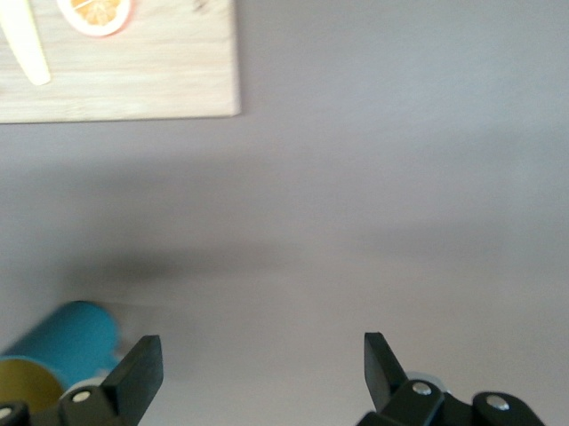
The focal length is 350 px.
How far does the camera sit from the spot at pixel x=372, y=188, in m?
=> It's 0.341 meters away.
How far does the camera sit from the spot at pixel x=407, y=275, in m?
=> It's 0.364 meters away.
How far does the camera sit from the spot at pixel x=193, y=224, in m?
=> It's 0.345 meters away.
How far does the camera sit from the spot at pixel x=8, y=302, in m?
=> It's 0.363 meters away.
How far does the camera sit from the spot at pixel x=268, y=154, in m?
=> It's 0.330 meters away.
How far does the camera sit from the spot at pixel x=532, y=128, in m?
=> It's 0.330 meters away.
